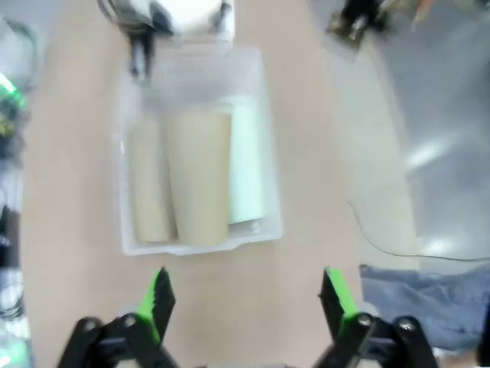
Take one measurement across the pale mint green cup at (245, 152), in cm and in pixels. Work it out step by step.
True size ~ 15.8 cm
Edges: (244, 106), (247, 220)
Apparent size = sqrt((247 - 244)**2 + (220 - 106)**2) = 114 px
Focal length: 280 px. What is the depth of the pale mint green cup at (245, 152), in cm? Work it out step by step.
Depth = focal length * true size / apparent size = 280 * 15.8 / 114 = 38.8 cm
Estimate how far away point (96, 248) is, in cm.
37.8
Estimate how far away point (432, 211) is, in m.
1.498
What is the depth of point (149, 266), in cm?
38.8
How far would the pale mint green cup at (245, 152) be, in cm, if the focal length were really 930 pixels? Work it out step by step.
Depth = focal length * true size / apparent size = 930 * 15.8 / 114 = 128.9 cm
